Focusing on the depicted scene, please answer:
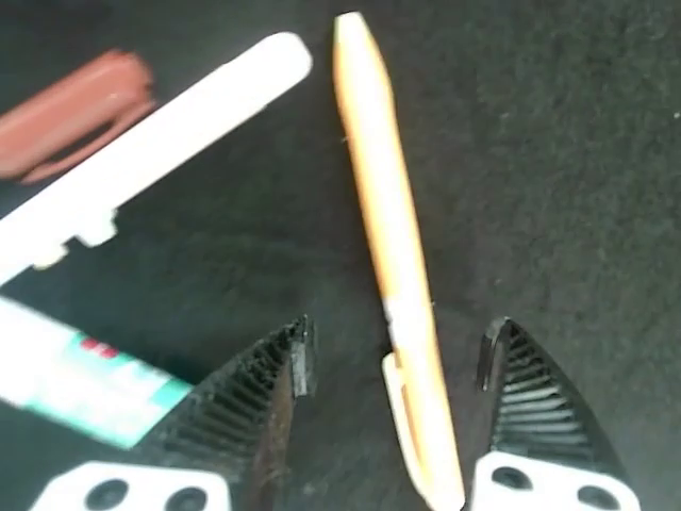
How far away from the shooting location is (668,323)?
15.4 centimetres

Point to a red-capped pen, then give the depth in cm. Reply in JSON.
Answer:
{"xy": [75, 111], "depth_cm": 13.7}

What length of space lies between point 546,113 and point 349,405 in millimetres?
110

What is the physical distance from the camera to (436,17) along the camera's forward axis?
0.138 m

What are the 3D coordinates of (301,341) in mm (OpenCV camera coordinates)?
(-8, 23, 121)

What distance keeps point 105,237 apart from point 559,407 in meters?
0.131

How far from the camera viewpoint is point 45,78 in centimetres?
13.7

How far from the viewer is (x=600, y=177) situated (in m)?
0.147

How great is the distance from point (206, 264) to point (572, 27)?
0.422ft

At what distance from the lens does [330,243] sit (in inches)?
5.92

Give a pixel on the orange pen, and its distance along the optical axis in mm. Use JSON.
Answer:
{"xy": [384, 214], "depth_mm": 138}

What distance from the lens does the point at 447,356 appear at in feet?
0.522

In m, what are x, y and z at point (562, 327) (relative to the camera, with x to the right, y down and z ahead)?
(0.073, 0.025, 0.156)

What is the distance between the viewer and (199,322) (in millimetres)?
156

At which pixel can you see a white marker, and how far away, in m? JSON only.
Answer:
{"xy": [161, 137], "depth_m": 0.140}

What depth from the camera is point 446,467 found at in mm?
150

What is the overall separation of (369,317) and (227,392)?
6.5 centimetres
